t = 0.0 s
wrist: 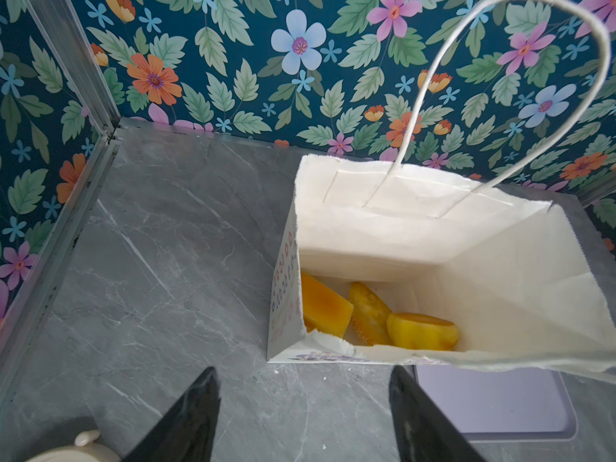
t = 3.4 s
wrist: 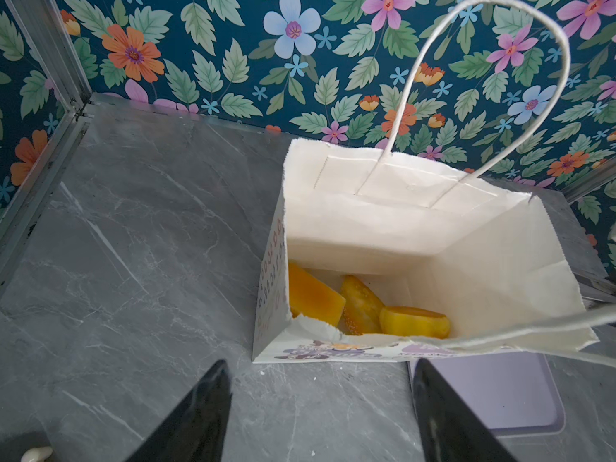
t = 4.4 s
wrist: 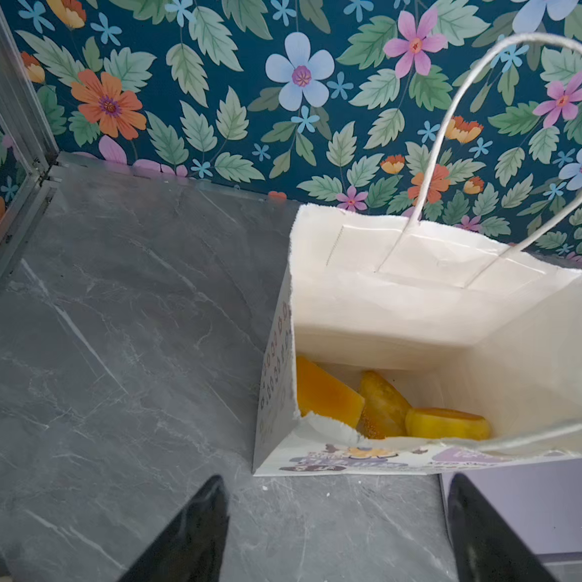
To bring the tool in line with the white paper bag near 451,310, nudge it right.
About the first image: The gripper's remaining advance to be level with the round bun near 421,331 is 0.15 metres.
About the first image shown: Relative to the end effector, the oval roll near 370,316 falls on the right.
